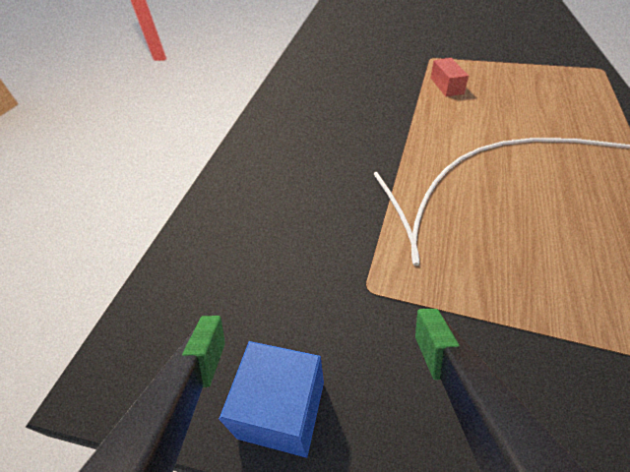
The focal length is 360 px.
Q1. How far are the pincers' tips from the block @ (449,77)?
A1. approximately 0.445 m

Q2. How far are the pincers' tips from the block @ (275,398)?
A2. approximately 0.079 m

Q3. How far are the pincers' tips from pixel (308,219)?
A3. approximately 0.213 m

Q4. How far are the pincers' tips from pixel (505,181)?
A4. approximately 0.308 m

Q5. How far are the pincers' tips from pixel (358,229)?
A5. approximately 0.202 m

